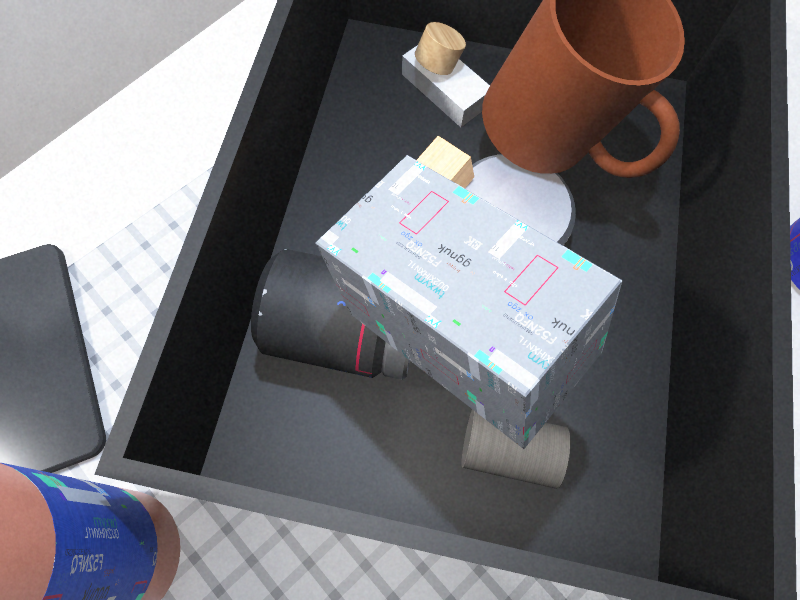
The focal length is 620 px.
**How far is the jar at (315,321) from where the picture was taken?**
35.2 cm

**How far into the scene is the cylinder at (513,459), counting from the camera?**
35.5 cm

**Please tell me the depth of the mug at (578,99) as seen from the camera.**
34.6 cm

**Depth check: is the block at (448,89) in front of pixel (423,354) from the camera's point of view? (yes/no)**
no

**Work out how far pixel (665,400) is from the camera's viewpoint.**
40.4 cm

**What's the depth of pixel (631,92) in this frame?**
33.6 cm

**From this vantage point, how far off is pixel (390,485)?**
38.1 cm

